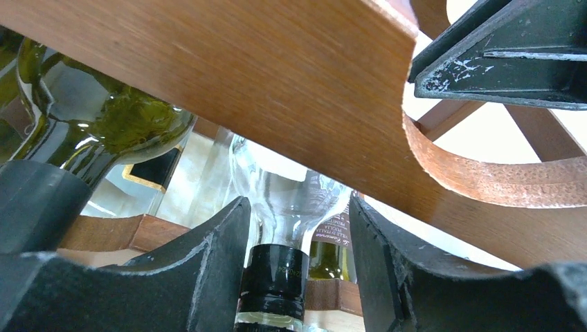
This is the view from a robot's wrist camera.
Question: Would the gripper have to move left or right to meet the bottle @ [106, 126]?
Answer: left

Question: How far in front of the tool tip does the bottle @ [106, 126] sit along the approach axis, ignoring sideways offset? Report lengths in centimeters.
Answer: 0.6cm

